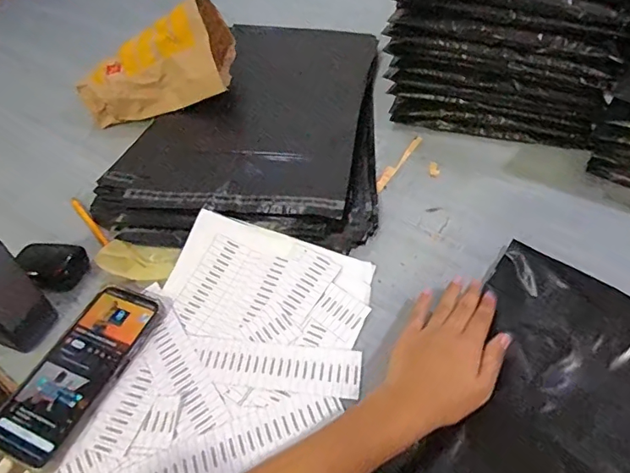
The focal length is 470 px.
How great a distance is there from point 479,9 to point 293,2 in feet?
4.962

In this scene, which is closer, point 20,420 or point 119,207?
point 20,420

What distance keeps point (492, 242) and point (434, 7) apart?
291 millimetres

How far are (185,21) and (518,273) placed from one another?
54.5 cm

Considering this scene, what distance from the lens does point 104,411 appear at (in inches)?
17.68

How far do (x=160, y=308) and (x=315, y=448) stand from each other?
0.233 metres

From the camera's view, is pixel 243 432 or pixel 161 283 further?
pixel 161 283

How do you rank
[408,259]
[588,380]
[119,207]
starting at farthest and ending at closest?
[119,207]
[408,259]
[588,380]

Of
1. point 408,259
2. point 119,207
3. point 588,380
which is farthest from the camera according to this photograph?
point 119,207

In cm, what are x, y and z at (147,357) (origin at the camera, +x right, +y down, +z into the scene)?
(-16.5, 11.8, 48.1)

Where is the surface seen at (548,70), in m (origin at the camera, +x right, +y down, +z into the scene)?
(0.286, -0.204, 0.558)

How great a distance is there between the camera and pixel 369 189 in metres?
0.592

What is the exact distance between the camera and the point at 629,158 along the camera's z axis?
1.780 ft

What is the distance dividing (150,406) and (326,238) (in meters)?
0.242

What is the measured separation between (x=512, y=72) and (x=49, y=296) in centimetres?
61.4

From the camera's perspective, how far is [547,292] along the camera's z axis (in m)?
0.477

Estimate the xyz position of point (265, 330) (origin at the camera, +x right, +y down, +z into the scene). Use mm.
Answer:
(-49, 93, 488)

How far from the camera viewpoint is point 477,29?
0.549m

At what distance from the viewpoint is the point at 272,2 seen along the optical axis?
184.4 cm

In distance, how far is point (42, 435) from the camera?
43.4 centimetres

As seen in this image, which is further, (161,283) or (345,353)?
(161,283)

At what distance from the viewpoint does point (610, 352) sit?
42.3 centimetres

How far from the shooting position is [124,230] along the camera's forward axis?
58.3cm
